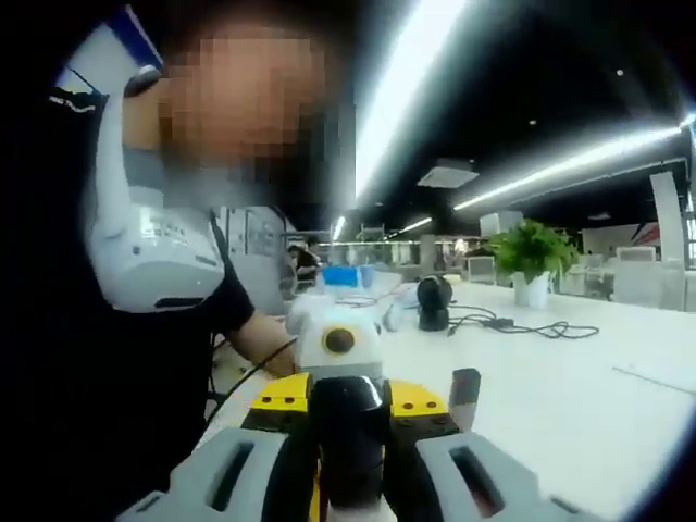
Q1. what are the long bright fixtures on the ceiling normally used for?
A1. they're used to light up the room.

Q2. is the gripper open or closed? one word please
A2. open

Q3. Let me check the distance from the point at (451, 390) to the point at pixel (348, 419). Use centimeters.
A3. The estimated distance from the point at pixel (348, 419) to the point at (451, 390) is 13.9 centimetres.

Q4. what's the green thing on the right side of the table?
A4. a potted plant

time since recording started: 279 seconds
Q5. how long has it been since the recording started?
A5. it's been 279 seconds since the recording started.

